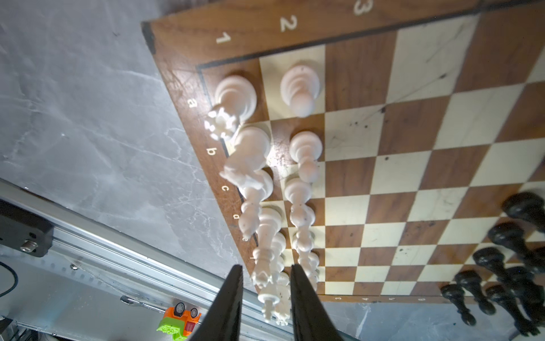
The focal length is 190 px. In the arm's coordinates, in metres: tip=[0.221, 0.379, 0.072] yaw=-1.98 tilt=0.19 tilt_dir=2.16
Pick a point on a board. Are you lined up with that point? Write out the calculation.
Board: pixel (426, 120)
Spot straight below the gripper: (265, 258)
Gap right in the picture ≈ 0.069 m
Gap up in the picture ≈ 0.062 m
Picture right, in the arm's axes = (cos(yaw), sin(yaw)) = (cos(-1.98), sin(-1.98)) = (-0.398, -0.917)
Picture up, in the arm's axes = (-sin(yaw), cos(yaw)) = (0.917, -0.398)
Move = gap right * picture right + gap up * picture up = 0.069 * (-0.398, -0.917) + 0.062 * (0.917, -0.398) = (0.029, -0.088) m
New position = tip + move = (0.221, 0.379) + (0.029, -0.088) = (0.250, 0.291) m
Length of the move = sqrt(0.029^2 + (-0.088)^2) = 0.093 m
Lined up (within 0.02 m)? 0.093 >= 0.02, so no
